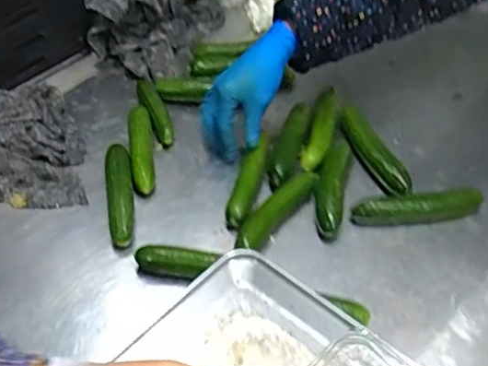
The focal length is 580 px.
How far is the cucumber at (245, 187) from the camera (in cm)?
72.1
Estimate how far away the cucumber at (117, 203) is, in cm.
70.1
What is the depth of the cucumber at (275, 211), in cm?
68.8
